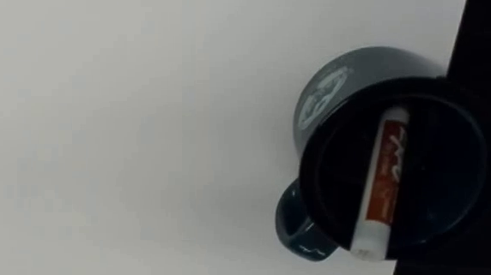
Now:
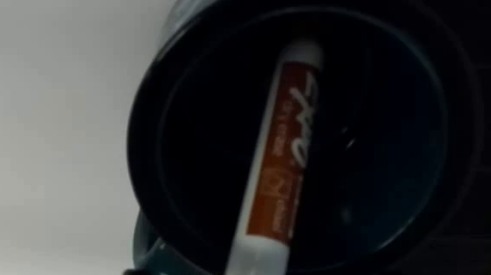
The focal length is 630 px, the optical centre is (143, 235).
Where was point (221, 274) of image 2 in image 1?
[348, 245]
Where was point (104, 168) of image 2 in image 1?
[248, 184]
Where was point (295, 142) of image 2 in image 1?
[394, 167]
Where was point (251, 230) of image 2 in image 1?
[368, 217]
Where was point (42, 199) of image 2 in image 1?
[202, 204]
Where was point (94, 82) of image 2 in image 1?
[249, 128]
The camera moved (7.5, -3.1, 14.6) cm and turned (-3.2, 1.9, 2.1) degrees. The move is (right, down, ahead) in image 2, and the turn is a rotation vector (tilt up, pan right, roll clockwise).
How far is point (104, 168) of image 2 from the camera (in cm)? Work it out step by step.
In image 1: (248, 184)
Lens distortion: small
With the camera's turn undone = (248, 184) rotated by (3.2, -1.9, -2.1) degrees = (225, 145)
Parallax in x = 225 - 104 = 121 px
Pixels from centre = 225 - 143 = 82 px
Depth = (focal length * move right - pixels from centre * move ahead) / parallax = (630 * 7.5 - 82 * 14.6) / 121 = (4725 - 1197.2) / 121 = 3527.8 / 121 = 29.2 cm
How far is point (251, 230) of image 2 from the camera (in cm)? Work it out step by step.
In image 1: (368, 217)
Lens distortion: small
With the camera's turn undone = (368, 217) rotated by (3.2, -1.9, -2.1) degrees = (344, 174)
Parallax in x = 344 - 251 = 93 px
Pixels from centre = 344 - 143 = 201 px
Depth = (focal length * move right - pixels from centre * move ahead) / parallax = (630 * 7.5 - 201 * 14.6) / 93 = (4725 - 2934.6) / 93 = 1790.4 / 93 = 19.3 cm
